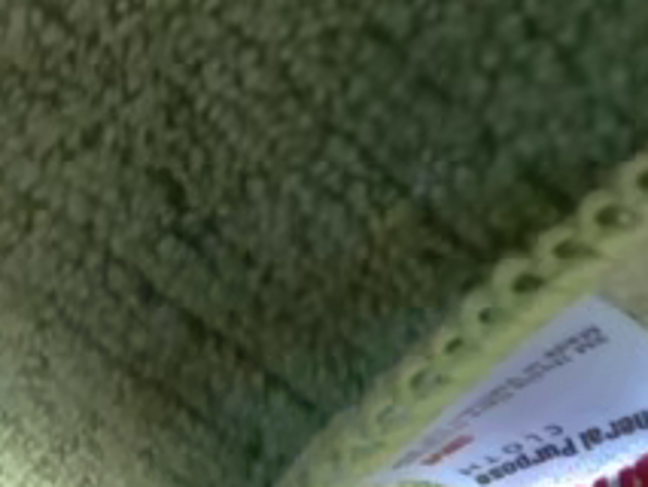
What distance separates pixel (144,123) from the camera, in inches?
Its depth is about 3.0 in.
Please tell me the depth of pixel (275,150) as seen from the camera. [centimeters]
I'd estimate 7.7 cm.
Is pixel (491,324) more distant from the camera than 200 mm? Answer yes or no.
no
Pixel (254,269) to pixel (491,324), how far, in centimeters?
Best guess: 2.0 cm.
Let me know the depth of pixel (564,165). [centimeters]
Depth: 7.5 cm.
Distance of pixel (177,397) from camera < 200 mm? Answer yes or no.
yes
